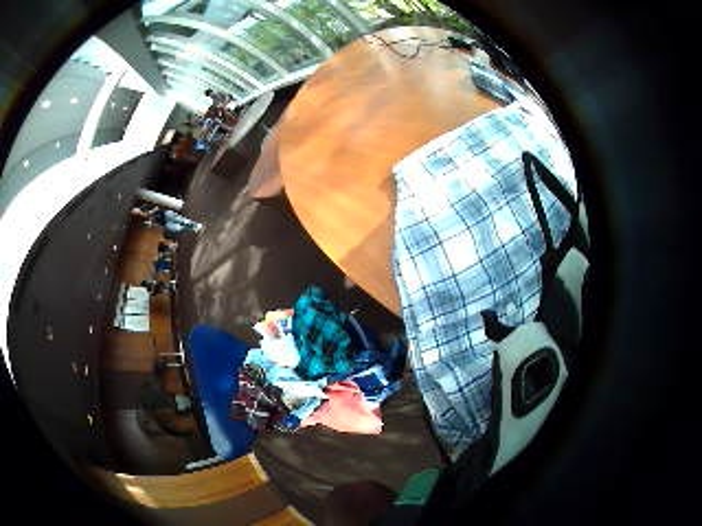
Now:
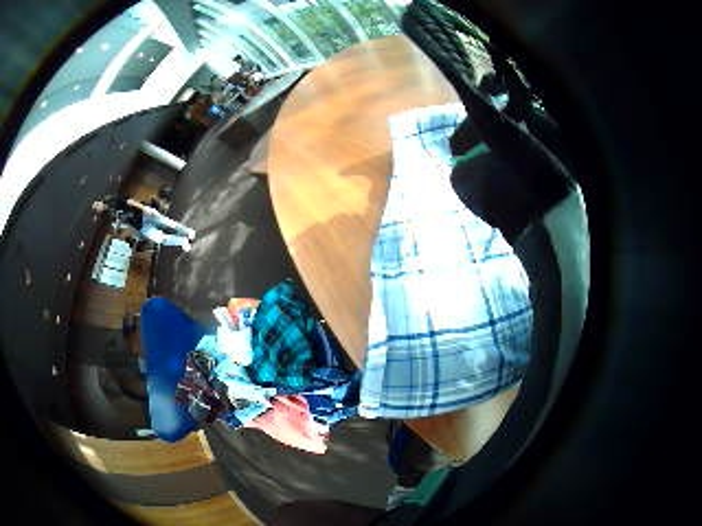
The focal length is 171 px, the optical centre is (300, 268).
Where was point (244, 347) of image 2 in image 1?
[289, 351]
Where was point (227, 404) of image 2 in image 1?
[282, 408]
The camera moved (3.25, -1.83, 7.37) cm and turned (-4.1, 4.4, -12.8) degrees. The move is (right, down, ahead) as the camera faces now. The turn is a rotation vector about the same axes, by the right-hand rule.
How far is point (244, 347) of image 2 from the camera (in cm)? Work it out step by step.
Match in image 1: (289, 351)
Lens distortion: too large to triangulate
Depth ≈ 43.3 cm
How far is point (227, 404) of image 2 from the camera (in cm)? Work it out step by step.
Match in image 1: (282, 408)
Lens distortion: too large to triangulate
Depth ≈ 40.5 cm
